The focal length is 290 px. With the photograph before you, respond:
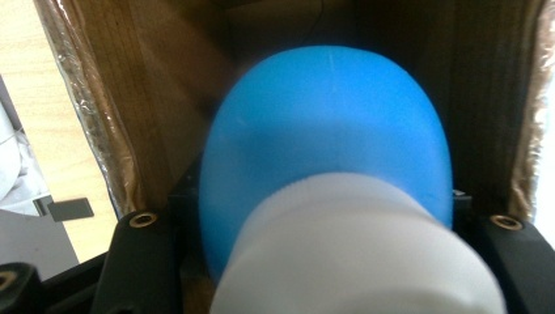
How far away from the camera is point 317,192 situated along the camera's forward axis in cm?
7.1

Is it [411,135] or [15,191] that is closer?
[411,135]

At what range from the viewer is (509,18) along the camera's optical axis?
68 mm

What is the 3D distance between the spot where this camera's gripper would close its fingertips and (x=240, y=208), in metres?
0.04

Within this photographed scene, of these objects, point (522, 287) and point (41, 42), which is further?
point (41, 42)

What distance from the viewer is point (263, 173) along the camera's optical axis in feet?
0.27

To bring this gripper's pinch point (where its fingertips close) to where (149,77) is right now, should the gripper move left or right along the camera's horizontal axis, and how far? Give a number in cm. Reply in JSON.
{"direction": "left", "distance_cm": 4.9}

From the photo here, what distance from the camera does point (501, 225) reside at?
8.0cm

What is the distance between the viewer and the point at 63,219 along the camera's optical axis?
0.944 feet

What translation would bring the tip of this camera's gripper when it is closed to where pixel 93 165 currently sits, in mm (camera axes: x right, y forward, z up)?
(-184, 154, 0)

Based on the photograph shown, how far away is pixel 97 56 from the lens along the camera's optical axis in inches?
2.59

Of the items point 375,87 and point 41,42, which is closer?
point 375,87

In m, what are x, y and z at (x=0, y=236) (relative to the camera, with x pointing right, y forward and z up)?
(-1.110, 1.133, -0.316)

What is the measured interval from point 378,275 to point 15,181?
1.32 meters

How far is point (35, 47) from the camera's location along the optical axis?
0.24 m

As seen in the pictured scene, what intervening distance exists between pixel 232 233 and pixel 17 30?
0.930 ft

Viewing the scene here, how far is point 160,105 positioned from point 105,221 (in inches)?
9.83

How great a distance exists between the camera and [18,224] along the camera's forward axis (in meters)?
1.11

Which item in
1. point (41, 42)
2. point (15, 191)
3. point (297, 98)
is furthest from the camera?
point (15, 191)

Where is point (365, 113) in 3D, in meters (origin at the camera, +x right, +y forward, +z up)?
(0.025, 0.080, 0.012)

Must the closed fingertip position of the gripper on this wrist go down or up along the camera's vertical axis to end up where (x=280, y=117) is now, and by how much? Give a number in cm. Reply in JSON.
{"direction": "up", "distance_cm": 1.9}

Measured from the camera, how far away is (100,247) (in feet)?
0.97

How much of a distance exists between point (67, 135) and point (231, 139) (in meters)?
0.25

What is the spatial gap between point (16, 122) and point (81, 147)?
3.314 feet

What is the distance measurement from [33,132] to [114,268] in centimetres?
27.6

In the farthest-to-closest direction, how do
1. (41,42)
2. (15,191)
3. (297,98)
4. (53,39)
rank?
1. (15,191)
2. (41,42)
3. (297,98)
4. (53,39)

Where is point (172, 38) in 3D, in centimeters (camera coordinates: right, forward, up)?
(-4.0, 10.6, 4.4)
